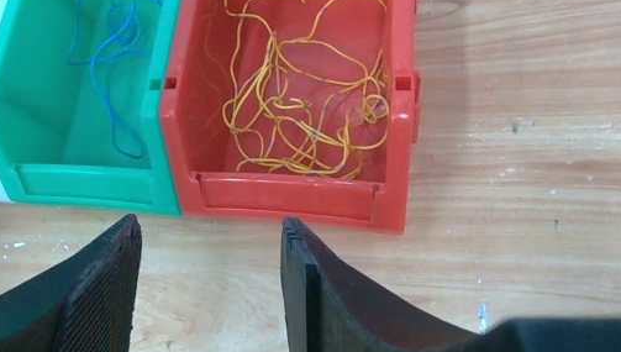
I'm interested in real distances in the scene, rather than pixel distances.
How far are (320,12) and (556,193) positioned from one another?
17.3 cm

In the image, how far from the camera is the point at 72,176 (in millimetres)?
296

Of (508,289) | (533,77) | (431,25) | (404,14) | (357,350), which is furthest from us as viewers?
(431,25)

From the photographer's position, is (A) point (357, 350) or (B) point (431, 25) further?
(B) point (431, 25)

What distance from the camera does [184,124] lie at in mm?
267

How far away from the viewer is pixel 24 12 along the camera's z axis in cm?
30.4

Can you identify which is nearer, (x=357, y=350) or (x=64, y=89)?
(x=357, y=350)

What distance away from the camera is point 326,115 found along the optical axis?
0.33 meters

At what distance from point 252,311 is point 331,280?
214 millimetres

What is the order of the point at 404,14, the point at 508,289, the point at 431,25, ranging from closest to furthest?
the point at 404,14 < the point at 508,289 < the point at 431,25

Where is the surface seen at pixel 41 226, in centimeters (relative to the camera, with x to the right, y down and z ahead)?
(-18.4, 3.5, 34.2)

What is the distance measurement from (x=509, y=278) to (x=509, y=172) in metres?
0.06

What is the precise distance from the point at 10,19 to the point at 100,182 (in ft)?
0.38

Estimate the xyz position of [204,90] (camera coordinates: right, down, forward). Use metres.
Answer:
(-0.059, -0.047, 0.288)

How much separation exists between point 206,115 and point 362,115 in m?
0.09

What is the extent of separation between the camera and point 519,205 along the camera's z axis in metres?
0.29

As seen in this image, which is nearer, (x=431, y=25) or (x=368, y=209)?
(x=368, y=209)

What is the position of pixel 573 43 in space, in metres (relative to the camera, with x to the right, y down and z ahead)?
(0.144, -0.074, 0.315)

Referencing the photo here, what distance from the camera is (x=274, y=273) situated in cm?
30.5

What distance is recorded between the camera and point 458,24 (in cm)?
33.2

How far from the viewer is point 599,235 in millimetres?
284

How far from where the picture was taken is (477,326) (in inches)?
11.04

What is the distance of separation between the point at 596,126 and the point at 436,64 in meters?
0.09
